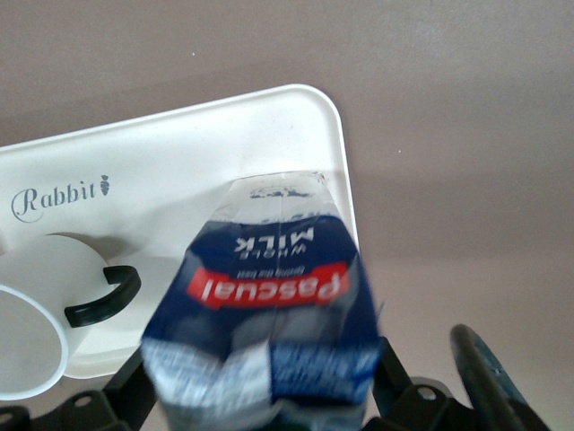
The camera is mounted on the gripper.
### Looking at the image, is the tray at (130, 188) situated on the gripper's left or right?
Left.

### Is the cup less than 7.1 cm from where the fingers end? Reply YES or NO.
NO.

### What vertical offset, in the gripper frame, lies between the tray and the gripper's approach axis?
Up 6.9 cm.

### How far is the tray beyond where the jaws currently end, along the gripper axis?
About 12.2 cm.

